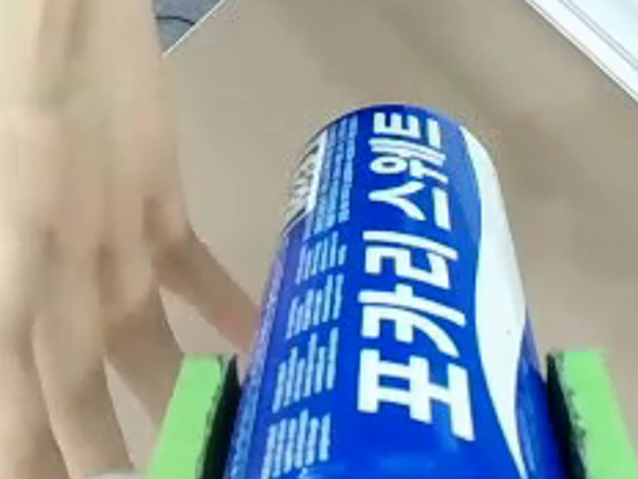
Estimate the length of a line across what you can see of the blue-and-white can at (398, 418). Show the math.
Real span ≈ 4.3 cm
Endpoints: (243, 393), (560, 444)
Span in pixels = √((560 - 243)² + (444 - 393)²) = 321 px
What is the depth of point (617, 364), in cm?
51.6
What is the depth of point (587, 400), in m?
0.13
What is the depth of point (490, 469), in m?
0.11
